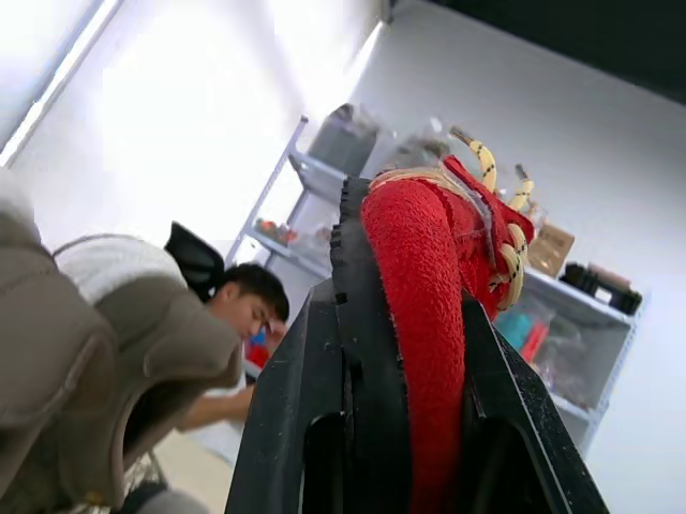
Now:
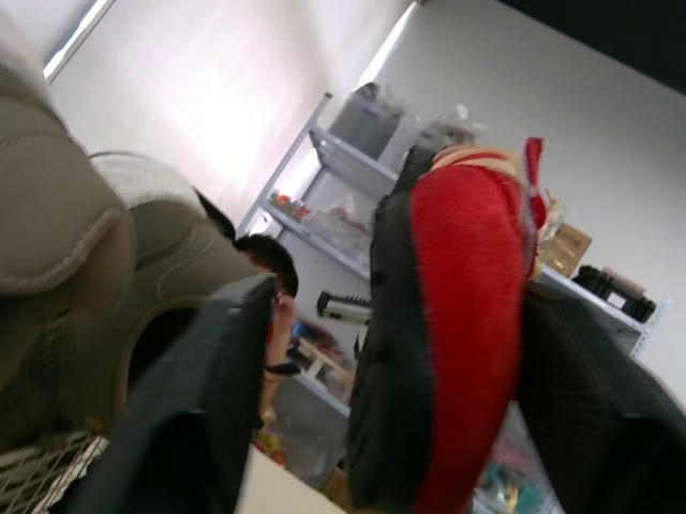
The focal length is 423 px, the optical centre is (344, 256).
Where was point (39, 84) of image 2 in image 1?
[21, 212]
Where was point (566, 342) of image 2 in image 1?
on the gripper
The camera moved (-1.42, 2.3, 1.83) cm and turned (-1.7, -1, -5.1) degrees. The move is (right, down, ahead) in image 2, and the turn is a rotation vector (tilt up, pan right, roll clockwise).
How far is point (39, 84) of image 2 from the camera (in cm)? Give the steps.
Match in image 1: (21, 212)
Lens distortion: small
Without the rotation = (21, 212) rotated by (1.7, 1, 5.1) degrees = (37, 172)
Shift in y = 172 - 84 = 88 px
Pixels from centre = 172 - 256 = -84 px
Depth = (focal length * move down - pixels from centre * move ahead) / shift = (423 * 2.3 - (-84) * 1.83) / 88 = (972.9 - (-153.72)) / 88 = 1126.62 / 88 = 12.8 cm
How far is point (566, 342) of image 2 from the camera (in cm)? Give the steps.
Match in image 1: it moves with the camera, so can't triangulate
Estimated depth ≈ 7.0 cm
